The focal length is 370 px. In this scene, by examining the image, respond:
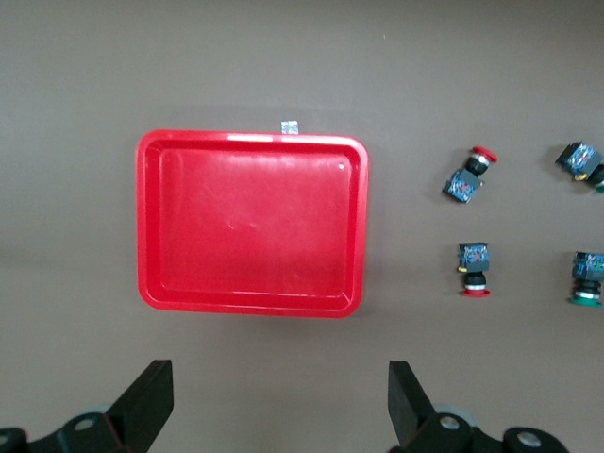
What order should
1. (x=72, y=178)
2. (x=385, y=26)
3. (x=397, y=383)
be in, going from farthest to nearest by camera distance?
(x=72, y=178) → (x=385, y=26) → (x=397, y=383)

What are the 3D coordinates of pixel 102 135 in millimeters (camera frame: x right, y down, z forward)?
(-306, -144, 548)

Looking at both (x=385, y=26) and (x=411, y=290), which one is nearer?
(x=385, y=26)

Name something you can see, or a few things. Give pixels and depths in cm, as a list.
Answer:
- red tray [249, 222]: 55.8 cm

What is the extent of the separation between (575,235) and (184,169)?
598 millimetres

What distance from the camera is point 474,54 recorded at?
514mm

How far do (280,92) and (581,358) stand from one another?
0.63 metres

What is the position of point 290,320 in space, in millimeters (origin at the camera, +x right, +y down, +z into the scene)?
(-24, 144, 587)

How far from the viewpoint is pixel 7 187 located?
1.856 ft

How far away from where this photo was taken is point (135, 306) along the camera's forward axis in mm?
590

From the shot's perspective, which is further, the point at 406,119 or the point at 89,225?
the point at 89,225

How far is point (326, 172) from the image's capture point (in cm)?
54.2

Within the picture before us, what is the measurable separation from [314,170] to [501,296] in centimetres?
35.2

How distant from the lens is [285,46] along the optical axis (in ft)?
1.71

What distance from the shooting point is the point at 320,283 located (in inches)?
22.43

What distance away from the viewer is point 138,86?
53.5 cm

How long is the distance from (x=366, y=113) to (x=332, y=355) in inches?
15.01

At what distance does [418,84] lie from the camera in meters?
0.52
